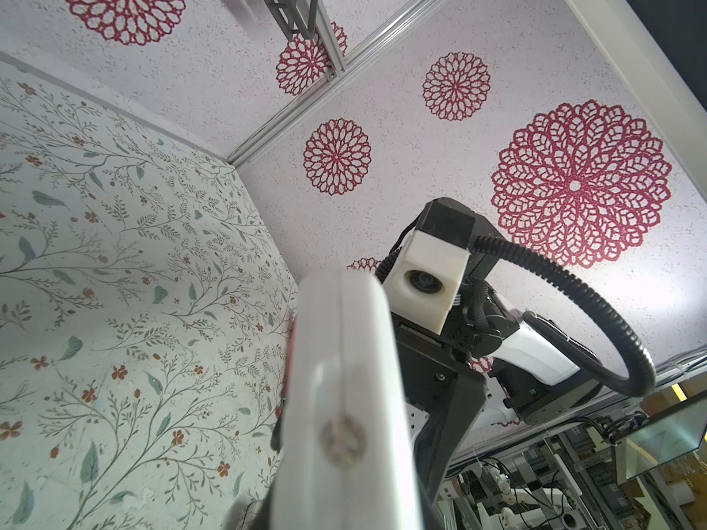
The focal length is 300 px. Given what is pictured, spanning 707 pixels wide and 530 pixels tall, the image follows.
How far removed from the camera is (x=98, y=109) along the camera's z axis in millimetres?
503

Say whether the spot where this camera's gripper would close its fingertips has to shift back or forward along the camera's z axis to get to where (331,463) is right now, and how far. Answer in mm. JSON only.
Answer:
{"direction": "back", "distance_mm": 36}

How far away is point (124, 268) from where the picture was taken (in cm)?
39.2

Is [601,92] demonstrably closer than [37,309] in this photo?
No

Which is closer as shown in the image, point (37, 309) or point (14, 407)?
point (14, 407)

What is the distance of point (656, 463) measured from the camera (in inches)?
28.56

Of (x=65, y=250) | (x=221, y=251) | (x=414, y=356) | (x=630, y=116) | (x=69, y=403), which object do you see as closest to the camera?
(x=414, y=356)

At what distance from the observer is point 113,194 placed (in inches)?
17.27

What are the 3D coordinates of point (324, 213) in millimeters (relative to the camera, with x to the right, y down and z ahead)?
(-90, -146, 891)

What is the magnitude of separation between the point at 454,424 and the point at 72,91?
0.69 m

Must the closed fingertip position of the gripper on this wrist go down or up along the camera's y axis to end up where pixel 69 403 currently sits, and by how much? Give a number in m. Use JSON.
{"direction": "down", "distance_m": 0.071}

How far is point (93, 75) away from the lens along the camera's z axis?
513 mm

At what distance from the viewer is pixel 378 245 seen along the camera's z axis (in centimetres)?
86.0

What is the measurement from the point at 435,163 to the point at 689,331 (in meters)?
0.69

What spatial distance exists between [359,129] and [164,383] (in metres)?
0.75

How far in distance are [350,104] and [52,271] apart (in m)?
0.77

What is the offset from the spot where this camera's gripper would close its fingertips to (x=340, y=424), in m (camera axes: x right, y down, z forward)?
(0.000, -0.019, -0.032)

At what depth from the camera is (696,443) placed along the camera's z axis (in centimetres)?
68.4

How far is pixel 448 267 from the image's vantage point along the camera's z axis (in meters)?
0.15

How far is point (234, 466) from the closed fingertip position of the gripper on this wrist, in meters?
0.39

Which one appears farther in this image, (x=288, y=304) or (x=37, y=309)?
(x=288, y=304)

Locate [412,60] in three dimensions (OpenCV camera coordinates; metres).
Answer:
(0.160, -0.524, 0.810)

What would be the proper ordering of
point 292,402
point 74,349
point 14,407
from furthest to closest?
1. point 74,349
2. point 14,407
3. point 292,402

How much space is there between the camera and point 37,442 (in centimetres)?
24.1

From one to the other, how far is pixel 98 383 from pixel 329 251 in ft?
2.10

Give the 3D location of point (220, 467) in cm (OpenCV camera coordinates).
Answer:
(-16.8, 23.9, 37.4)

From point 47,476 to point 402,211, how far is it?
777 mm
